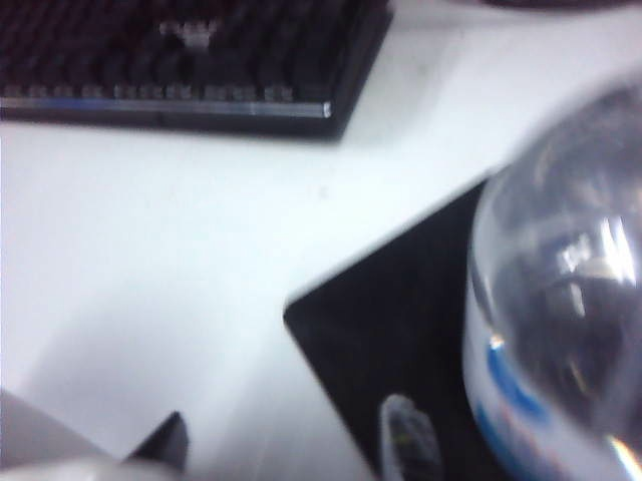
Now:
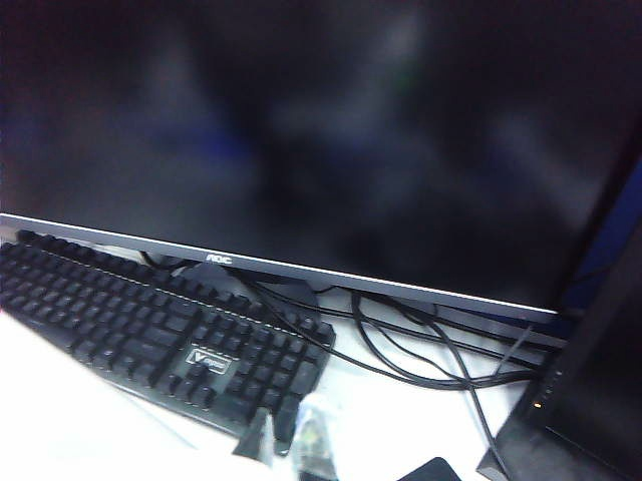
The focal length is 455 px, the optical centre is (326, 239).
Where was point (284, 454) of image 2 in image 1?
[329, 113]
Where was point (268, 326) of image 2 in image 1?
out of view
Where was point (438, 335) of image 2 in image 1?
out of view
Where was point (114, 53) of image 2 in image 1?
out of view
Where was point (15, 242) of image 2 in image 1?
out of view
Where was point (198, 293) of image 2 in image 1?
out of view
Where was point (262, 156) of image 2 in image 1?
out of view
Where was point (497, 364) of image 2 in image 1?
out of view
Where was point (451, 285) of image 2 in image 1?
out of view
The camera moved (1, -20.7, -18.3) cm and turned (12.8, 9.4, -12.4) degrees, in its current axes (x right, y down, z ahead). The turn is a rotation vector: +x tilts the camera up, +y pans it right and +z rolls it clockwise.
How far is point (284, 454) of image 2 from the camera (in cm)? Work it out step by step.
Same point in image 1: (329, 113)
Lens distortion: small
Without the rotation = (329, 113) rotated by (-12.8, -9.4, 12.4) degrees = (271, 212)
Disparity in y = 212 - 454 = -242 px
Pixels from centre = 212 - 239 = -27 px
Depth = (focal length × move down - pixels from centre × move ahead) / disparity = (455 × (-20.7) - (-27) × (-18.3)) / (-242) = (-9418.5 - 494.1) / (-242) = -9912.6 / (-242) = 41.0 cm
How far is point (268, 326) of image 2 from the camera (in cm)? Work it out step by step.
Same point in image 1: out of view, so can't triangulate
Depth by eye ≈ 49.1 cm
